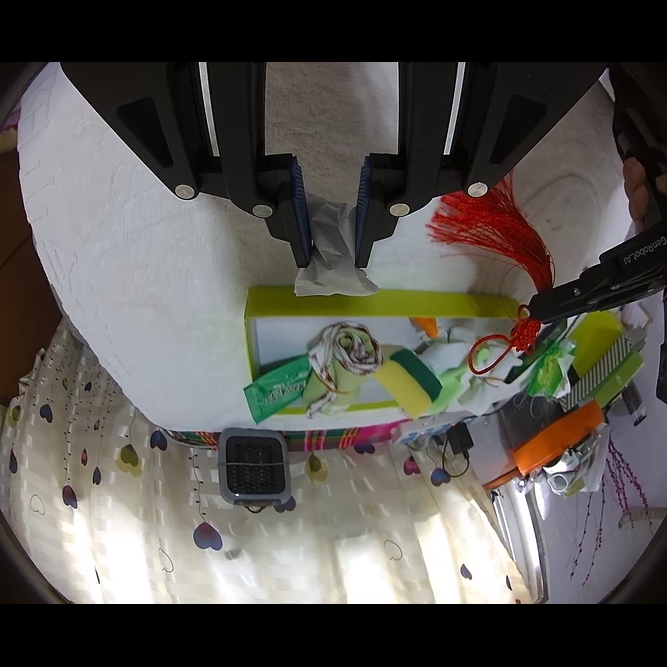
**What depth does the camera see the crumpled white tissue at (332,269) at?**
Approx. 0.114 m

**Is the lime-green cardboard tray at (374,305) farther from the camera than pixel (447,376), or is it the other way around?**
Pixel (447,376)

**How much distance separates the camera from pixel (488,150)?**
Approx. 0.047 m

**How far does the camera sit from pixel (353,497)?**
Approx. 0.448 m

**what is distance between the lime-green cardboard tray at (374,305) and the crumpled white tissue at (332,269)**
Approx. 0.076 m

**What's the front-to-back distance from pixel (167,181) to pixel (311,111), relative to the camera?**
Approx. 0.047 m

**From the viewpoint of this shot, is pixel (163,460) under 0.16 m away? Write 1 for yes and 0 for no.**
0

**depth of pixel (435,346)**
Approx. 0.234 m

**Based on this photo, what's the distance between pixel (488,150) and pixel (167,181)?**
Approx. 0.093 m

